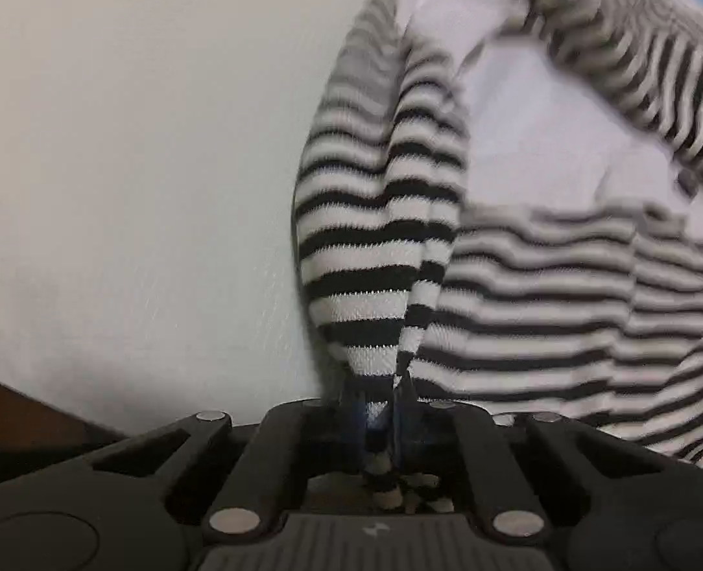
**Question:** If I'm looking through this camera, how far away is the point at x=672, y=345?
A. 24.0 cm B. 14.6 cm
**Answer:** A. 24.0 cm

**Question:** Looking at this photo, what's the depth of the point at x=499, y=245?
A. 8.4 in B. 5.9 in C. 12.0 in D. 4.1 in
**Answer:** A. 8.4 in

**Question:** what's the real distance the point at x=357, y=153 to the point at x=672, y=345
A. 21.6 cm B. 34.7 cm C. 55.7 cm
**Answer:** A. 21.6 cm

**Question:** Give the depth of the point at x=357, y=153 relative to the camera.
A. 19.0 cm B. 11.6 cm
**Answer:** A. 19.0 cm

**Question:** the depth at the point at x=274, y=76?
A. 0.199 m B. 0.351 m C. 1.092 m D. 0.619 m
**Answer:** A. 0.199 m

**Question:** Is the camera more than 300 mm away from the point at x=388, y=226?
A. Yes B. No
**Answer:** B. No

